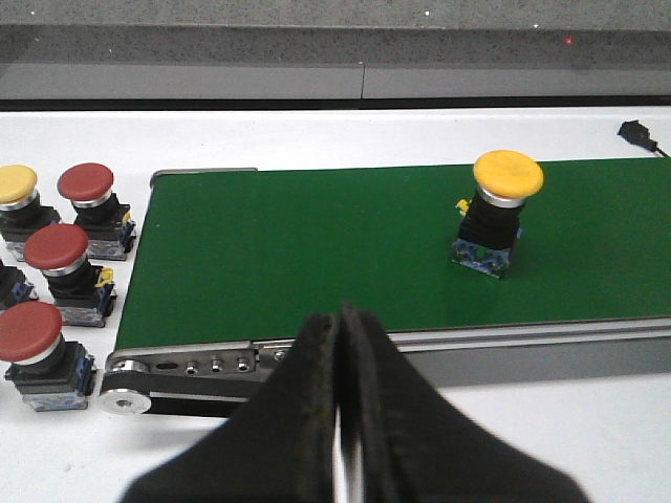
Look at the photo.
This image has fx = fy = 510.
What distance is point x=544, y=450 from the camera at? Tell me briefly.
32.3 cm.
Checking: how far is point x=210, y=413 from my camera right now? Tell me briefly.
Point x=210, y=413 sits about 30.0 cm away.
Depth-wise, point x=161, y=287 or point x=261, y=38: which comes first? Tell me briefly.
It's point x=161, y=287.
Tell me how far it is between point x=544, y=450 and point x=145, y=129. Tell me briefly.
Just about 46.2 cm.
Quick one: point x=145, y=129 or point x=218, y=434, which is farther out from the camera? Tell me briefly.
Point x=145, y=129 lies farther out.
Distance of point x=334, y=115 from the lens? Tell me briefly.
About 57.2 cm.
